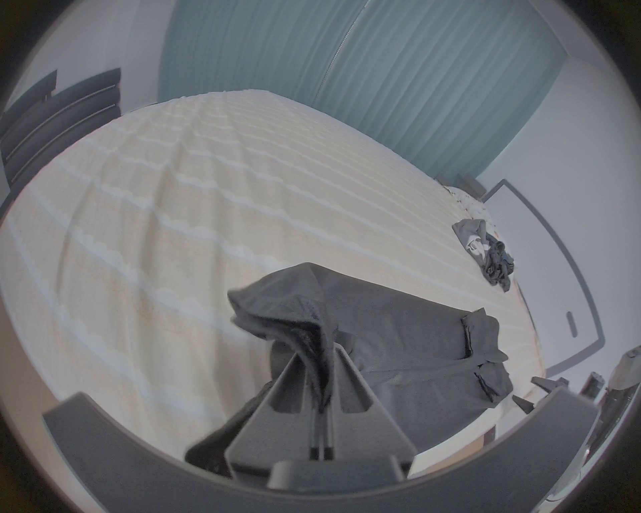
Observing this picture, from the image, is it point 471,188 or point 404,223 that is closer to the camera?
point 404,223

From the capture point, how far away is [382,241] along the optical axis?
0.30 meters

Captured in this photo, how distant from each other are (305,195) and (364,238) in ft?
0.40

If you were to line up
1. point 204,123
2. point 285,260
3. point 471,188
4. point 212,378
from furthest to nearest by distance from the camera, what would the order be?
point 471,188
point 204,123
point 285,260
point 212,378

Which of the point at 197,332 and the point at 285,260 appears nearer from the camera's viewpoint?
the point at 197,332

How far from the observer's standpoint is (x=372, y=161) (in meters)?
0.61

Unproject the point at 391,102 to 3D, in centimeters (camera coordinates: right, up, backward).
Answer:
(57.1, 121.0, -101.9)

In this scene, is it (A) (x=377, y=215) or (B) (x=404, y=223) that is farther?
(B) (x=404, y=223)

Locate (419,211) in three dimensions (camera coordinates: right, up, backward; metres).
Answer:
(0.322, 0.143, -0.500)

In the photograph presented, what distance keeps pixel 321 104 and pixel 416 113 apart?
0.78 meters

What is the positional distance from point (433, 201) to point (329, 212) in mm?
675

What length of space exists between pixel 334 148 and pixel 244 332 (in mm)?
567

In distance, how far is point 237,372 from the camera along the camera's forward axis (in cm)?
11.2

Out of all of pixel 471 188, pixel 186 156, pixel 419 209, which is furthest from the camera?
pixel 471 188

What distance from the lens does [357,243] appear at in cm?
26.5

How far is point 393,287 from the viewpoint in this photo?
24.4cm

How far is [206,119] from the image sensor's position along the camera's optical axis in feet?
1.04

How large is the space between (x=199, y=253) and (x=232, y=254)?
3.5 centimetres

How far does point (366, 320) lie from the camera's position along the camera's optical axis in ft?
0.60

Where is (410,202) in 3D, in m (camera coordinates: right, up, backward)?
(0.295, 0.174, -0.508)

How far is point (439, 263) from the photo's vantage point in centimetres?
35.9

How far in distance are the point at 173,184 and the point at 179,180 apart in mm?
12

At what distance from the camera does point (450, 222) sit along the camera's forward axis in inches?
24.51
